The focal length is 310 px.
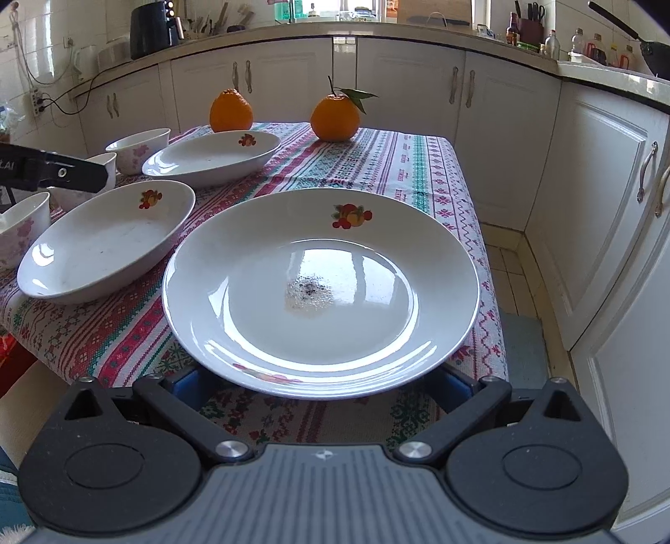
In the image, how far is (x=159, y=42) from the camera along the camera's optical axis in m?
0.974

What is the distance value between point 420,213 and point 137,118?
166.7 cm

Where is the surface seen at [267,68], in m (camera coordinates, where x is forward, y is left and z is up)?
(0.979, 0.217, 0.846)

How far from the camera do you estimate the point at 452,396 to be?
0.099m

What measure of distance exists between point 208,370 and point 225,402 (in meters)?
0.039

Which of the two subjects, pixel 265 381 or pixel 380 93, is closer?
pixel 265 381

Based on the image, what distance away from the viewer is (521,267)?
1.100 m

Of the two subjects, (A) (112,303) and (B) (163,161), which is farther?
(B) (163,161)

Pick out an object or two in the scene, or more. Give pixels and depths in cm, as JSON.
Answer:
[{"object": "striped tablecloth", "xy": [411, 167], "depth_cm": 39.3}, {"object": "stained plate", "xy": [320, 288], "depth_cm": 19.7}]

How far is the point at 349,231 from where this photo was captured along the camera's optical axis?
0.241 meters

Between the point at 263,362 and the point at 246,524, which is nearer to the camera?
the point at 246,524

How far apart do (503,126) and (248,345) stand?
3.844 feet

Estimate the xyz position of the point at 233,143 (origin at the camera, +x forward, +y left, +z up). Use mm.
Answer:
(419, 136, 215)

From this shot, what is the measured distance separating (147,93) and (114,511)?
5.528 ft

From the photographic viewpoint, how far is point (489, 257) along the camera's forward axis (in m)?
1.150

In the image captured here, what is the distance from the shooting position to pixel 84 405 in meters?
0.065

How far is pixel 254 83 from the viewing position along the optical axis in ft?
3.393

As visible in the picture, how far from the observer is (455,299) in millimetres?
162
